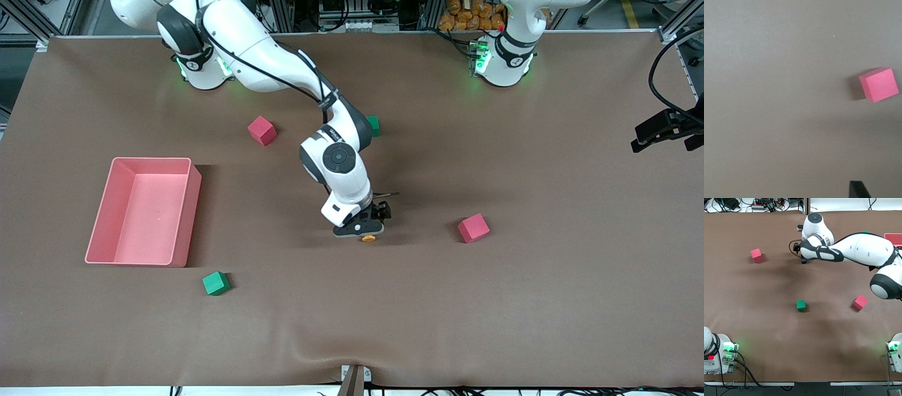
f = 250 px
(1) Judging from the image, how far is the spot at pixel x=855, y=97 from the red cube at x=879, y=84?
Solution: 7.9cm
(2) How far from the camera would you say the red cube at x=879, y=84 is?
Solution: 56.2cm
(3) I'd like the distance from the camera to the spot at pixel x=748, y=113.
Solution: 62.5cm
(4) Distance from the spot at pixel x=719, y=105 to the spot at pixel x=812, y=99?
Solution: 23.0cm
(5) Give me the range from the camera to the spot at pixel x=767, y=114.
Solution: 62.7cm
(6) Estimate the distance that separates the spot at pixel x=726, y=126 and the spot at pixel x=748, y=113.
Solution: 6.5cm
